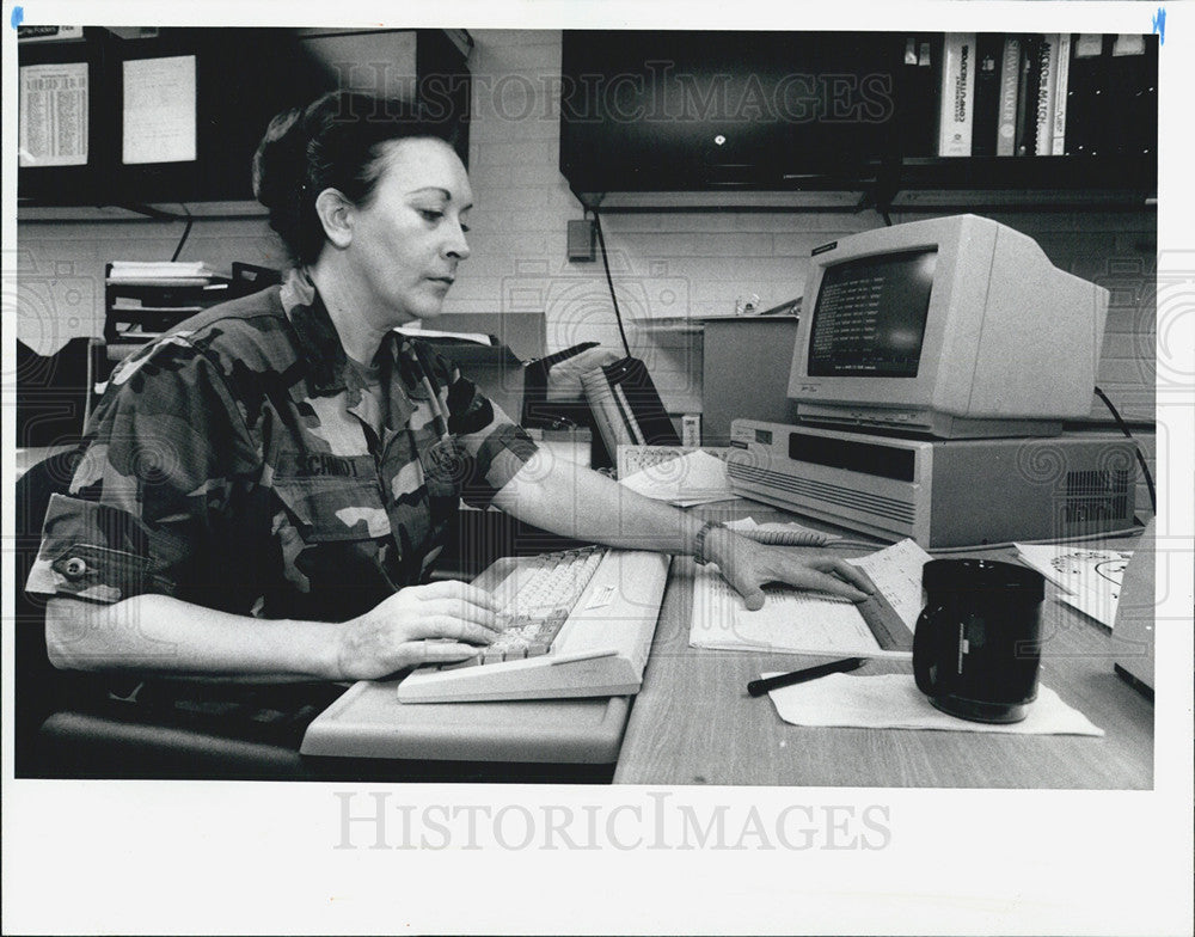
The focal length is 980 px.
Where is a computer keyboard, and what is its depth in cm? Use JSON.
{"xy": [558, 629], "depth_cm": 83.3}
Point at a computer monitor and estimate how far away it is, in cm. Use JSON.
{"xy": [947, 332], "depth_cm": 127.0}
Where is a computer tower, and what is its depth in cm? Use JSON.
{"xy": [938, 484], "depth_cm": 122.9}
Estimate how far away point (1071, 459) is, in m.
1.325
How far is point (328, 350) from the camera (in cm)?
115.2
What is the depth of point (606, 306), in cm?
175.4
